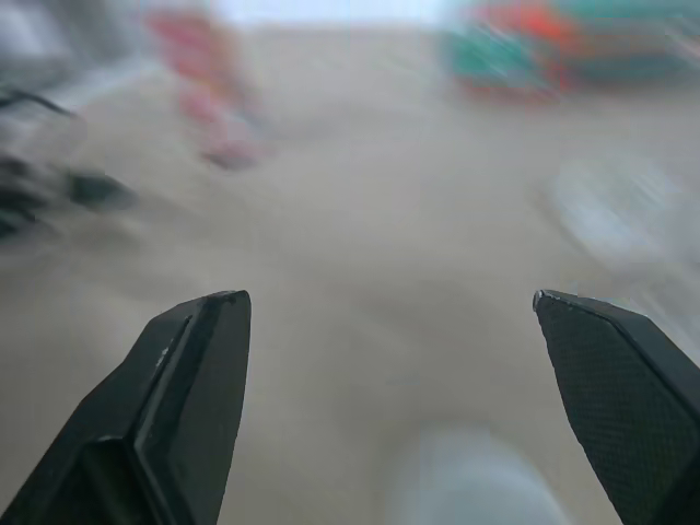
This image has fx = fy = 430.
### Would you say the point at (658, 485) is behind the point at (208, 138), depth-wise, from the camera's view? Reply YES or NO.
NO

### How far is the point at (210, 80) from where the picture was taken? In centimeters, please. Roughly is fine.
40 centimeters

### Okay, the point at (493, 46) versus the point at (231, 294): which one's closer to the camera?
the point at (231, 294)

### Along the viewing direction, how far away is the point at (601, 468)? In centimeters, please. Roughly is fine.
8 centimeters

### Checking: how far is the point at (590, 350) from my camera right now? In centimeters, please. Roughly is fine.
8 centimeters

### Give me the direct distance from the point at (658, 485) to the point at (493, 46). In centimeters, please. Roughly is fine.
44 centimeters

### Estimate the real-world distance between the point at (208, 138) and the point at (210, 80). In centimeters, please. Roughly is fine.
6 centimeters

